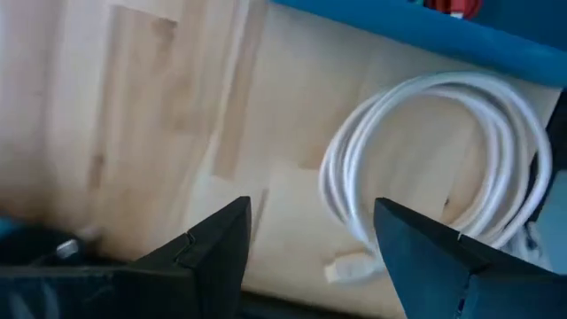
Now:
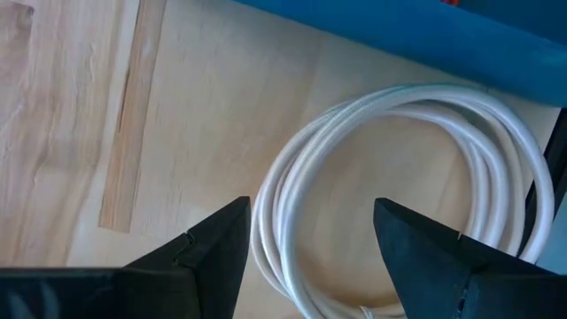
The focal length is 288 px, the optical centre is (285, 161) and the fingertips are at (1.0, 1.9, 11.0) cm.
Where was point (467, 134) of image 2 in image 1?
[483, 108]
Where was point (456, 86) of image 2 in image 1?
[475, 72]
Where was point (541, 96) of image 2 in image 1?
[544, 80]
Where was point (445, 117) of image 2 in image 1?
[466, 95]
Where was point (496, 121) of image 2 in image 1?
[507, 99]
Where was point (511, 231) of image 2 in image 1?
[517, 183]
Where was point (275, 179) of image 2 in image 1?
[339, 144]
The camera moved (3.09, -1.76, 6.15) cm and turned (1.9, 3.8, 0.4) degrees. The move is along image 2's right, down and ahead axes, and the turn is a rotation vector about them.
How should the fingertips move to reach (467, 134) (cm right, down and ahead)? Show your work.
Same point in image 1: (483, 108)
Lens distortion: small, but the shift is too small to rely on once the turn is undone
Depth ≈ 14.6 cm
Right of the camera = (x - centre x) × depth / focal length = (467 - 285) × 14.6 / 288 = 9.2 cm
Down from the camera = (y - centre y) × depth / focal length = (134 - 161) × 14.6 / 288 = -1.4 cm
From the fingertips = (right, down, depth) - fingertips = (9.2, -1.4, 14.6) - (1.0, 1.9, 11.0) = (8.2, -3.3, 3.6) cm
Between the fingers? no
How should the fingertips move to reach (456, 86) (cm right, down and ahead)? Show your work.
Same point in image 1: (475, 72)
Lens distortion: small
Without the rotation = (475, 72) rotated by (-1.9, -3.8, -0.4) degrees = (447, 84)
Shift in x = 447 - 456 = -9 px, too small to triangulate
Depth ≈ 13.7 cm
Right of the camera ≈ 8.3 cm
Down from the camera ≈ -3.6 cm
From the fingertips = (right, down, depth) - fingertips = (8.3, -3.6, 13.7) - (1.0, 1.9, 11.0) = (7.3, -5.5, 2.7) cm
Between the fingers? no
